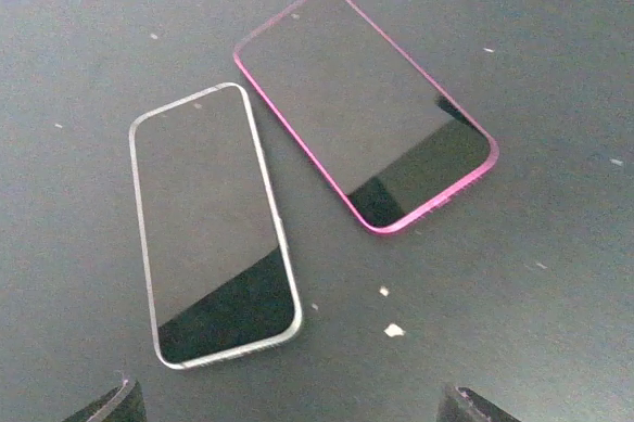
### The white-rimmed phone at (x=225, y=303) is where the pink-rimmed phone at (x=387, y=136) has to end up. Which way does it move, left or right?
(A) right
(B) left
B

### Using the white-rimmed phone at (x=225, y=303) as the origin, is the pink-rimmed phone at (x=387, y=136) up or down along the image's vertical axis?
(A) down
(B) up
B

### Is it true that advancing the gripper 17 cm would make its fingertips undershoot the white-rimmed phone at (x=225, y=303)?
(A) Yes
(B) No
B

